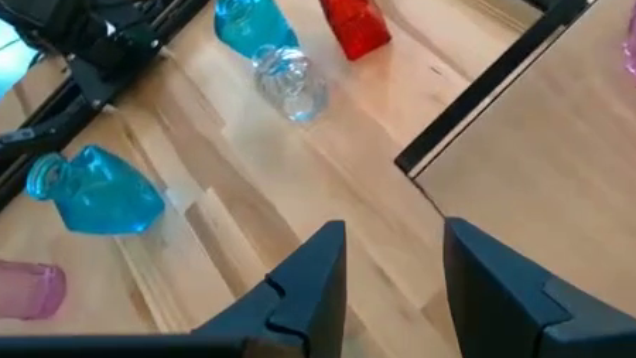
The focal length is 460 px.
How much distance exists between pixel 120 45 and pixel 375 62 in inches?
13.32

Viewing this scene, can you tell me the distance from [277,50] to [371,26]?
0.318ft

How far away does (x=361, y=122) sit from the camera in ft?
1.524

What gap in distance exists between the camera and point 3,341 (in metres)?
0.037

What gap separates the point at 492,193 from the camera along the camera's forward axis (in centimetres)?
24.7

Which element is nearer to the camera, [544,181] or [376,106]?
[544,181]

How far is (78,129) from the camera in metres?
0.641

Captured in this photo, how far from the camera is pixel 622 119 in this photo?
0.227 meters

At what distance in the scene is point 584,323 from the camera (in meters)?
0.058

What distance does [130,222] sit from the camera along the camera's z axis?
1.672 feet

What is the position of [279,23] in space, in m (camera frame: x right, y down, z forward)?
(-0.040, -0.164, 0.480)

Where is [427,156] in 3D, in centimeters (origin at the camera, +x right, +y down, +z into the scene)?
(6.4, -1.3, 26.3)

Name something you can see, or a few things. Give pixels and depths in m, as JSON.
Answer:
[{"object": "shelf", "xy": [513, 62], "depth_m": 0.227}]

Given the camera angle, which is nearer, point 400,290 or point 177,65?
point 400,290

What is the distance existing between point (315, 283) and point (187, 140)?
0.512 m

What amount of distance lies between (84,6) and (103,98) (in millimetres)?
117

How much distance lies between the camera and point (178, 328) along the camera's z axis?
0.485 metres

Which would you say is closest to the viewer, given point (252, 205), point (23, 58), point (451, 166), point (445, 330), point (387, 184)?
point (451, 166)
